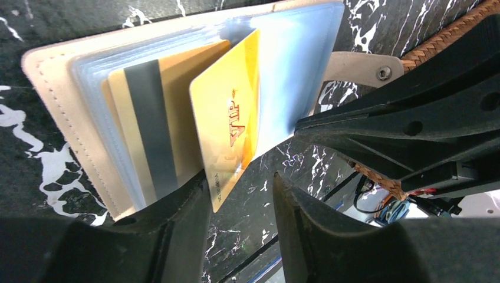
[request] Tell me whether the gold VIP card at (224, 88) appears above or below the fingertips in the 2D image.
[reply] above
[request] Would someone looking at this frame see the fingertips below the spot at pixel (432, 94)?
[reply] yes
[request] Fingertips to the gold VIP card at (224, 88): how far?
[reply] roughly 5.8 centimetres
